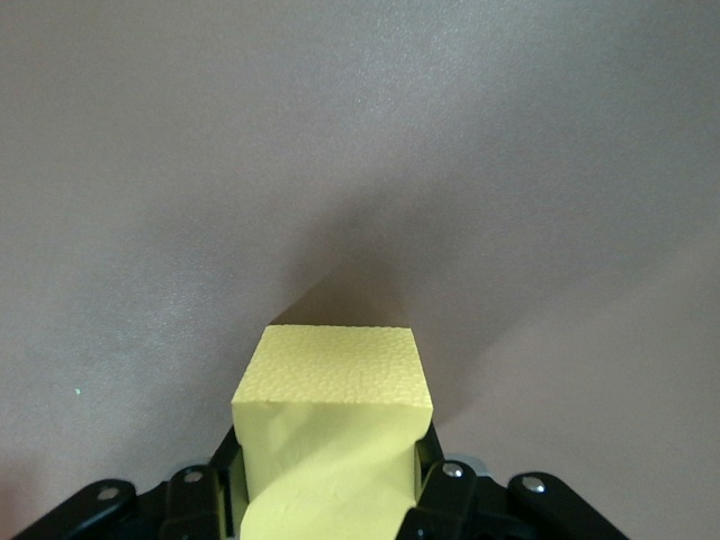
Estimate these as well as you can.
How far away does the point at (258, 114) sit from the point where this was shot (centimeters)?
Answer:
Estimated at 16.0 cm.
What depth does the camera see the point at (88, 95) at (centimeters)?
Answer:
About 15.7 cm.
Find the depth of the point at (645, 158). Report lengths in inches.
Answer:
It's 6.6 in away.
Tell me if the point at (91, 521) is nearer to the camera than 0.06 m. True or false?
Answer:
false
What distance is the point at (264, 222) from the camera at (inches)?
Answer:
Approximately 6.7 in.
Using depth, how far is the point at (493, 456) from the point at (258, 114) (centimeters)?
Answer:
Around 17.9 cm.
